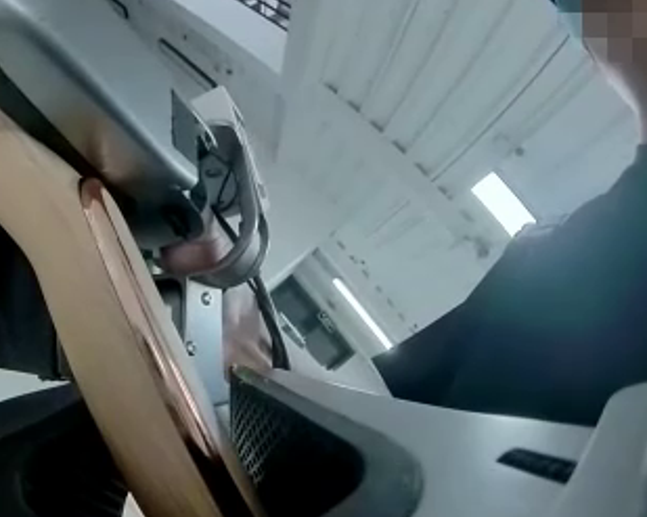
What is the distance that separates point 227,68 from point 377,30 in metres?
1.976

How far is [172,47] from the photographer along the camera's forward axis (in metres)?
3.021

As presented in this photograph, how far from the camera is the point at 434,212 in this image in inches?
101.36

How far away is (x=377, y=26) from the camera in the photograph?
180.2cm

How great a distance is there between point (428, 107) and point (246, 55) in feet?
5.238

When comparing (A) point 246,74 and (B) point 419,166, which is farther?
(A) point 246,74

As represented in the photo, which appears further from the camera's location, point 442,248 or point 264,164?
point 264,164

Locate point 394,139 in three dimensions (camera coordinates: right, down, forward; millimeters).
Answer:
(570, -869, 2429)

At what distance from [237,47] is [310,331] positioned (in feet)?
14.142

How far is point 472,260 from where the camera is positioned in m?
2.686

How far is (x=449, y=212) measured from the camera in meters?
2.505

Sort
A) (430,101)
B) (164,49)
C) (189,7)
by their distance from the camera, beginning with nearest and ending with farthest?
(430,101)
(189,7)
(164,49)

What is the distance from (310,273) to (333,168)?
206.7cm

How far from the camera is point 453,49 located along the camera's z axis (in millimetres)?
1644

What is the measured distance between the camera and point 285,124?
280.3 cm

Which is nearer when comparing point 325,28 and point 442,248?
point 325,28

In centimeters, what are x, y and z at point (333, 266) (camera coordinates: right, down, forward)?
(14.1, 11.3, 447.7)

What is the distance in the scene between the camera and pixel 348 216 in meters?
3.653

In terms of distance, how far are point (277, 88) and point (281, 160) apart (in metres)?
1.040

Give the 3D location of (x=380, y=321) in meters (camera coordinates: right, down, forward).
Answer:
(0.750, 0.815, 4.440)

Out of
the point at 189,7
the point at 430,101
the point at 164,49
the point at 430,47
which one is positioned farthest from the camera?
the point at 164,49

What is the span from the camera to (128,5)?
294.0cm

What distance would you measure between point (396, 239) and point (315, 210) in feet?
3.008
